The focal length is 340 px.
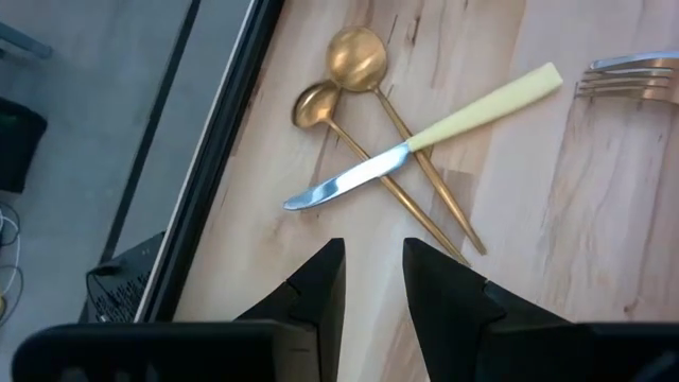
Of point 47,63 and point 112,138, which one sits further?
point 47,63

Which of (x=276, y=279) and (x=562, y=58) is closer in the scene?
(x=562, y=58)

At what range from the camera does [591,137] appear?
222 mm

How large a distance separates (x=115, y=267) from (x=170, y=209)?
0.822 m

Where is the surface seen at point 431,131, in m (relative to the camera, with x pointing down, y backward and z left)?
(-0.046, -0.252, -0.065)

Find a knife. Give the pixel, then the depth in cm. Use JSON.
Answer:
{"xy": [425, 134], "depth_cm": 25.3}

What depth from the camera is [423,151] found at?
262 millimetres

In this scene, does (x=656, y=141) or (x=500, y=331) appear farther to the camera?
(x=656, y=141)

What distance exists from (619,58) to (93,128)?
2237mm

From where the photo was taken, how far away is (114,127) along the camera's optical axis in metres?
1.774

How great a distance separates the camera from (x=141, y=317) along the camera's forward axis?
1.015 feet

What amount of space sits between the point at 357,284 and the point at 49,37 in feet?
9.688

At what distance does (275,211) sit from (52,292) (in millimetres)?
2025

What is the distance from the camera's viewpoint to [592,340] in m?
0.036

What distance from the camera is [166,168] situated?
1555mm

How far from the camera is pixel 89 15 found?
2092 millimetres

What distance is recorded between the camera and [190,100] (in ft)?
5.200

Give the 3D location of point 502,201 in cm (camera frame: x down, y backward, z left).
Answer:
(0.5, -23.4, -10.9)
